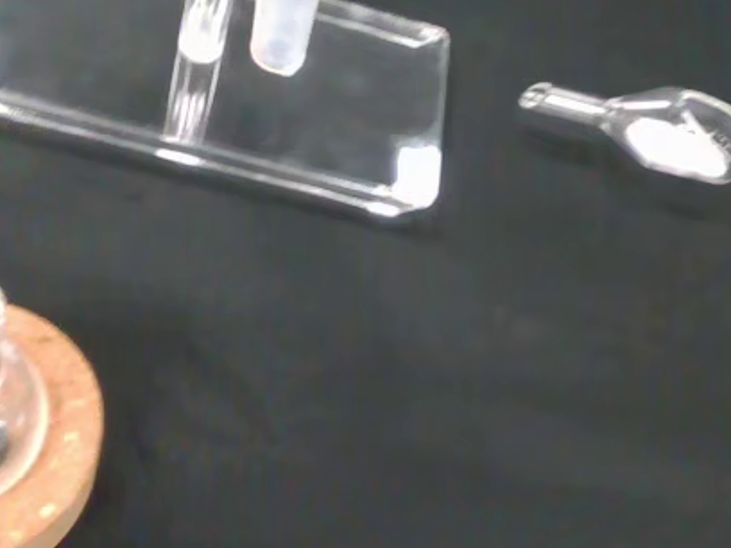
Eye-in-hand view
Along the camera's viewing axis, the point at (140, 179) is 395 millimetres out.
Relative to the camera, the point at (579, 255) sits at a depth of 431 millimetres.
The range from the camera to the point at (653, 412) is 403 millimetres.
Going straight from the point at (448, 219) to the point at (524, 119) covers 68 millimetres.
